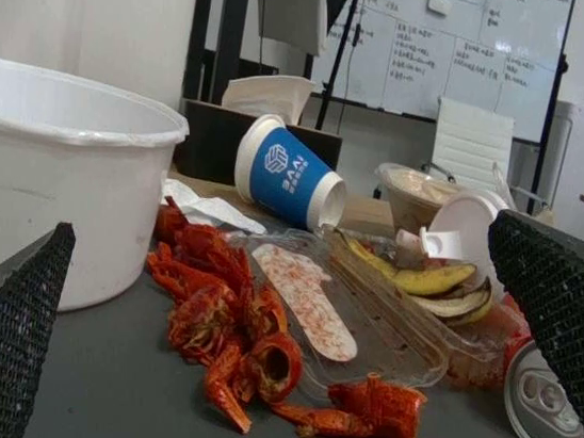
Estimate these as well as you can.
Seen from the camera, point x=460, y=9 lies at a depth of 270.5 centimetres.
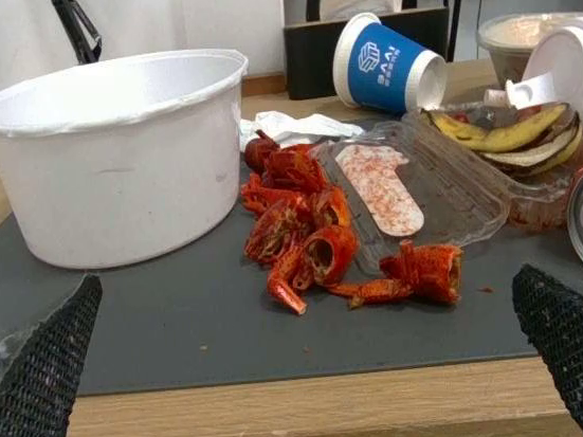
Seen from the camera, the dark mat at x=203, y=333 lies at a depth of 29.6 centimetres.
